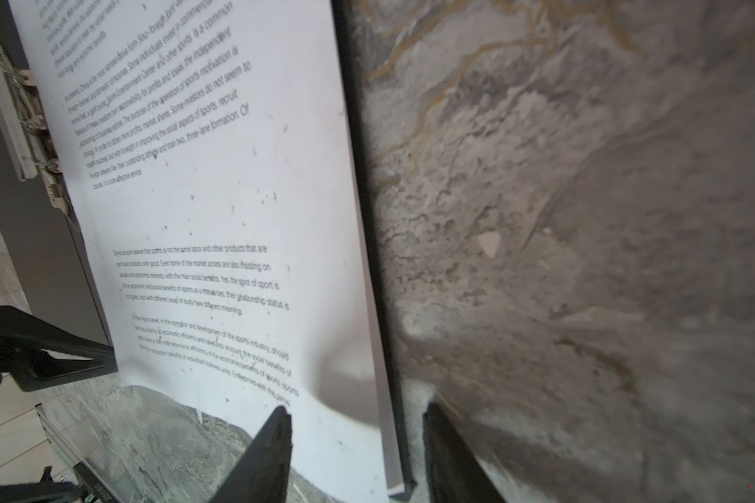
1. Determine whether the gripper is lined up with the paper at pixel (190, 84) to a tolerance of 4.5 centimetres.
no
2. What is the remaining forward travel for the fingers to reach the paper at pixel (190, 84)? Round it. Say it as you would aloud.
six centimetres
